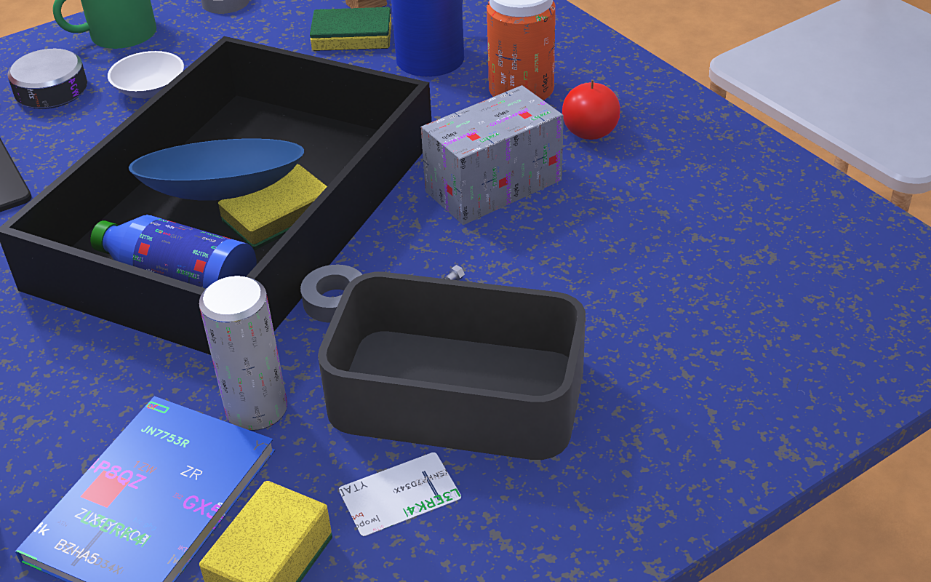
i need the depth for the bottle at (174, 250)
43.9 inches
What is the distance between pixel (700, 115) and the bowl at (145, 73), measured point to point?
25.8 inches
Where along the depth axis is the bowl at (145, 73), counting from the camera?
57.4 inches
